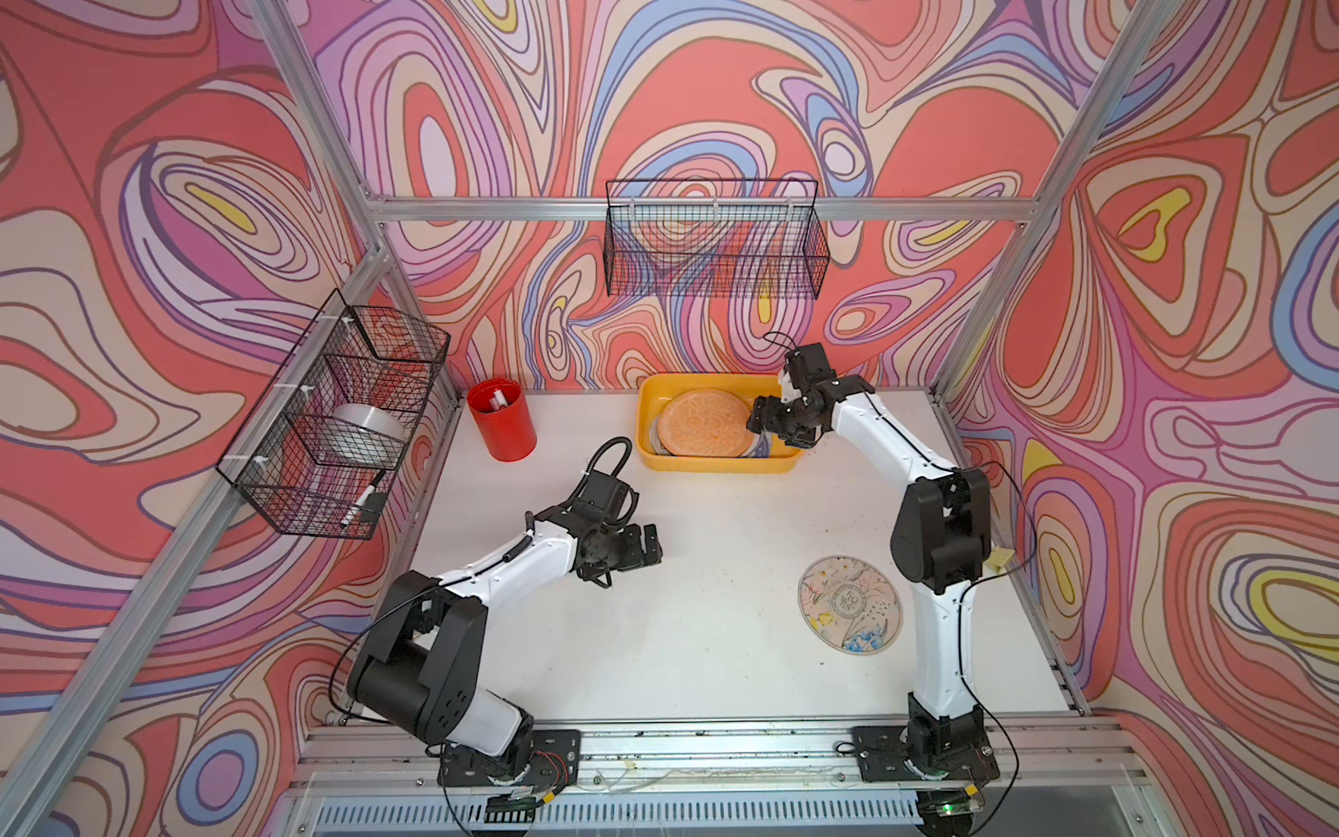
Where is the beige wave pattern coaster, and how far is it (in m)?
(847, 603), 0.898 m
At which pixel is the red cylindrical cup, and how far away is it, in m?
(501, 409), 1.020 m
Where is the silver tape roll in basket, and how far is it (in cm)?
(359, 434), 70.9 cm
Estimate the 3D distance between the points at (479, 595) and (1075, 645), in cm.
96.2
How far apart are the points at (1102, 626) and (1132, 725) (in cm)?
13.6
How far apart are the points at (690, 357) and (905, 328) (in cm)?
48.5
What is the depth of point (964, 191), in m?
0.915
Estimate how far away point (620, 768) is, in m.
0.744
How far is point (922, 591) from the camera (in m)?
0.607
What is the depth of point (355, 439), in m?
0.717
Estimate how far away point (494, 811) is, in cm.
73.5
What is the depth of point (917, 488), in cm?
56.8
